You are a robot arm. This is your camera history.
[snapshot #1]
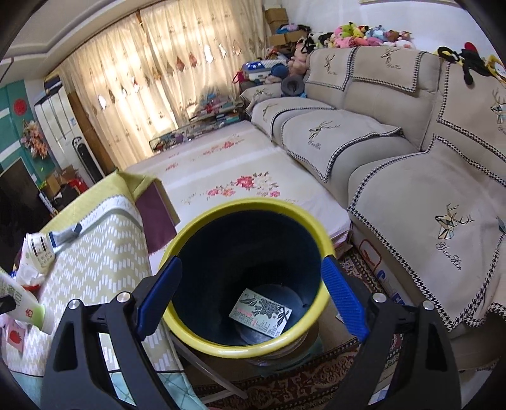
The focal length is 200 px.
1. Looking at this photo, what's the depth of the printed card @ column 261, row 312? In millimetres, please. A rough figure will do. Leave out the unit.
360
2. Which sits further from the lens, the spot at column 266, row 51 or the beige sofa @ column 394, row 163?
spot at column 266, row 51
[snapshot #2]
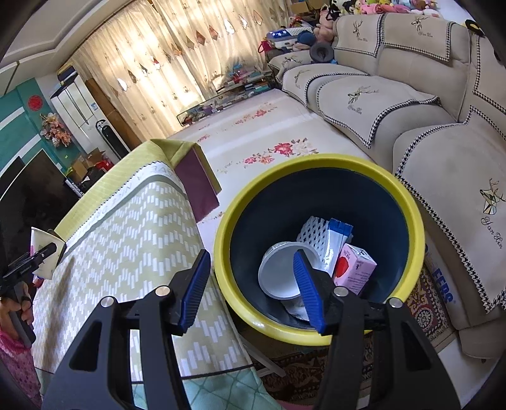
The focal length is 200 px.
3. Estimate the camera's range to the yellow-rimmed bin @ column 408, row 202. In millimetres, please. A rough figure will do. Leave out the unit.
156
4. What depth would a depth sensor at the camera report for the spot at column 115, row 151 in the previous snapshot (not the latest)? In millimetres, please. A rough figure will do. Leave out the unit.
2266
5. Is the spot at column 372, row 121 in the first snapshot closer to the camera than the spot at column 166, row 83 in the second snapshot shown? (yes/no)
Yes.
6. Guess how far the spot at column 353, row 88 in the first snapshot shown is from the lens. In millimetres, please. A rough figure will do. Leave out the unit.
1071
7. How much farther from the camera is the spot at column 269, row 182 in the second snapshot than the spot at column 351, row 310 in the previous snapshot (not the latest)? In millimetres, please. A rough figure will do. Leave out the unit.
195
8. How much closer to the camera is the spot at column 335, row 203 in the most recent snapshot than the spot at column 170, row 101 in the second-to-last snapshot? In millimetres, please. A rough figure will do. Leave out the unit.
1986
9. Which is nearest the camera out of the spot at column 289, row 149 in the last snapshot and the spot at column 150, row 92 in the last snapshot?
spot at column 289, row 149 in the last snapshot
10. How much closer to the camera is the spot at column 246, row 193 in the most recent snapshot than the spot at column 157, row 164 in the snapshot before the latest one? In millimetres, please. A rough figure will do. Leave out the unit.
1658
